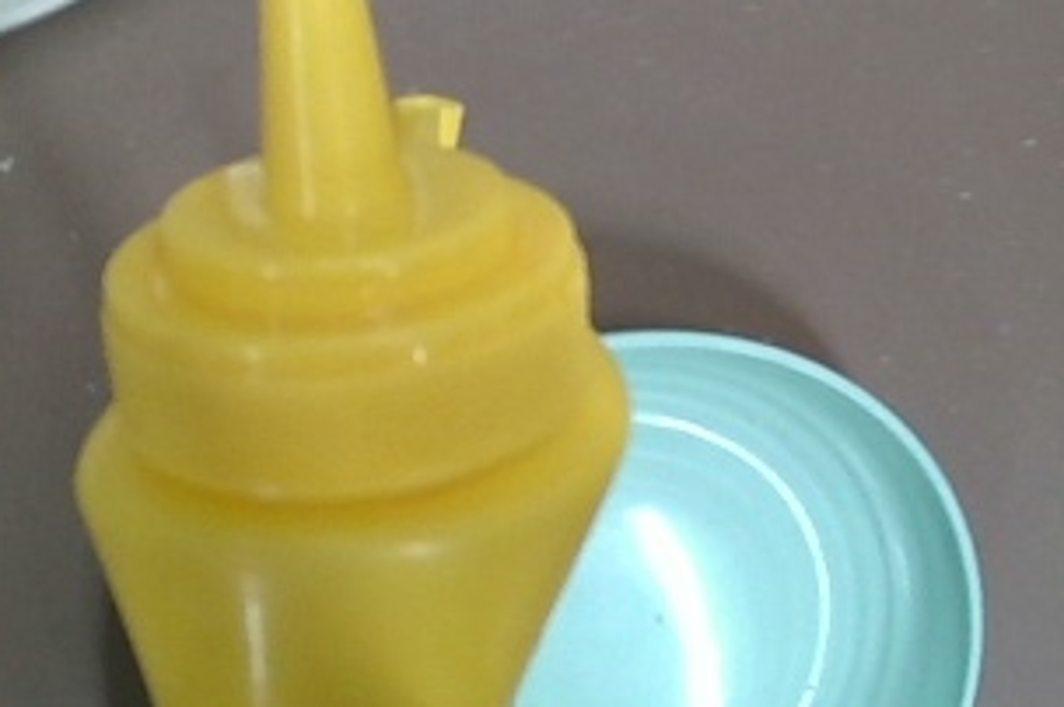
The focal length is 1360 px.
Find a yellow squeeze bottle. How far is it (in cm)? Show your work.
Pixel: (351, 456)
Opposite edges: (113, 397), (576, 547)
Size in the image = sqrt((576 - 113)^2 + (547 - 397)^2) = 487 px
True size ≈ 3.9 cm
Distance from the camera = focal length * true size / size in the image = 1360 * 3.9 / 487 = 10.9 cm
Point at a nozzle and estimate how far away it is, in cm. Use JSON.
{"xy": [337, 180], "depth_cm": 10.0}
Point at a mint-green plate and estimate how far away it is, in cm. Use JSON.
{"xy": [757, 666], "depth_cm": 35.7}
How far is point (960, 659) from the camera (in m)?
0.34
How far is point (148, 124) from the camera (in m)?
0.28
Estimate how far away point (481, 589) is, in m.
0.11
